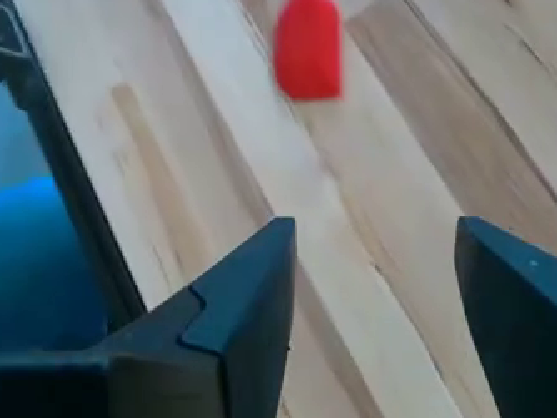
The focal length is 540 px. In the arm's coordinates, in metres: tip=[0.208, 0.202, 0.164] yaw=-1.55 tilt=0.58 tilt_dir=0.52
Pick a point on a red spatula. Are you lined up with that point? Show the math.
Red spatula: pixel (307, 27)
Where the gripper would land: (457, 227)
Error right in the image ≈ -0.079 m
Error up in the image ≈ 0.112 m
Image right, in the arm's axes = (cos(yaw), sin(yaw)) = (cos(-1.55), sin(-1.55)) = (0.021, -1.000)
Image up, in the arm's axes = (-sin(yaw), cos(yaw)) = (1.000, 0.021)
Move = error right · image right + error up · image up = -0.079 · (0.021, -1.000) + 0.112 · (1.000, 0.021) = (0.110, 0.081) m
Target = tip + move = (0.208, 0.202) + (0.110, 0.081) = (0.318, 0.283) m
Distance to move = √(0.110² + 0.081²) = 0.137 m
Lined up (within 0.02 m)? 0.137 ≥ 0.02, so no
